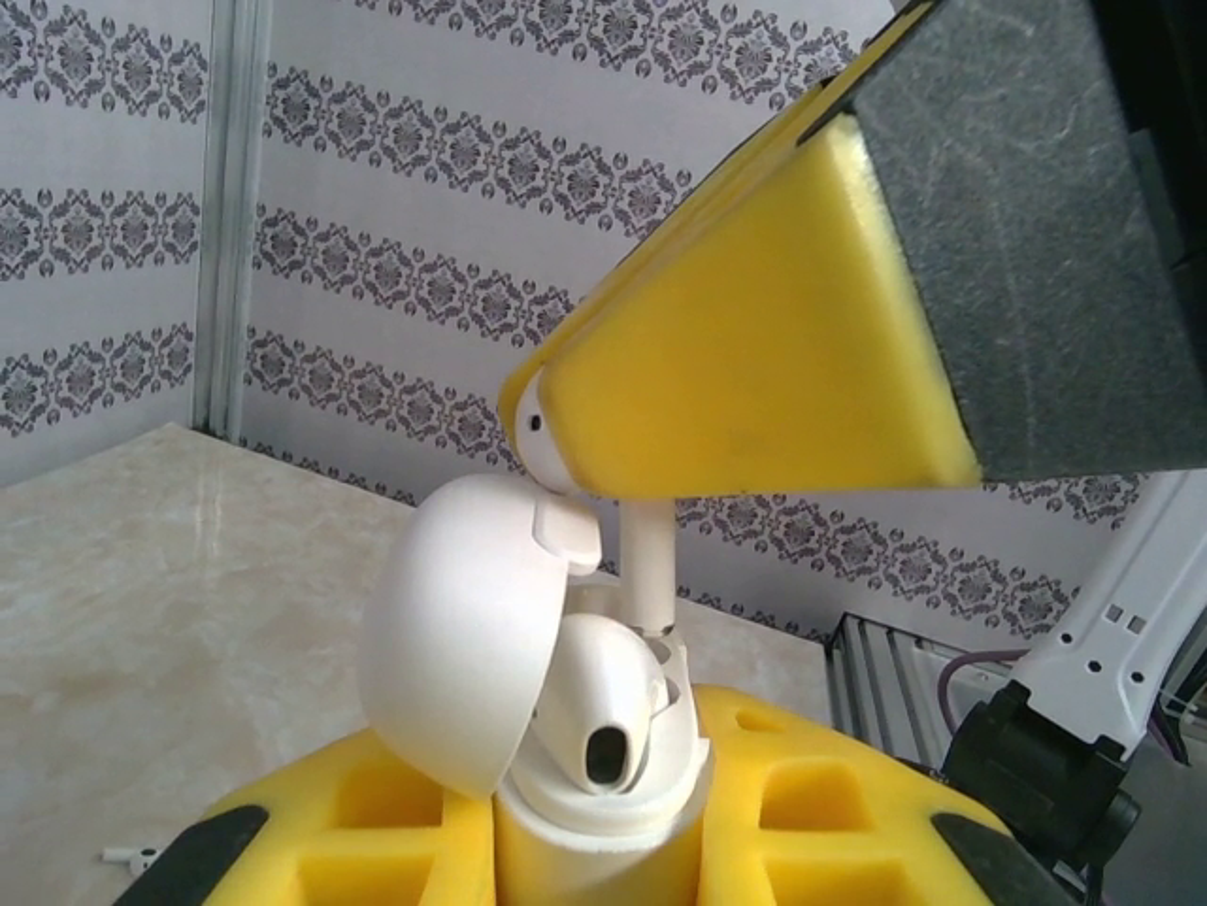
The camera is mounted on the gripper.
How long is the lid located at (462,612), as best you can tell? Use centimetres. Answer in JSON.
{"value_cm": 3.2}

